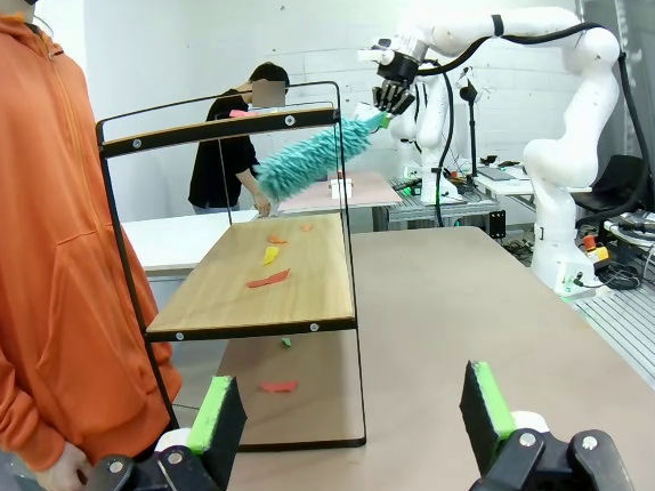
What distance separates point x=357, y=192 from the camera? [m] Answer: 2.21
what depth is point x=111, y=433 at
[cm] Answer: 49
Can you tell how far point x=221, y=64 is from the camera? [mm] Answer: 3390
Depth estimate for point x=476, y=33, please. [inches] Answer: 32
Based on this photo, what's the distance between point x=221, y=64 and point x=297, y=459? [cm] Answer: 363
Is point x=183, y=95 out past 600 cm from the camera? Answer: No.
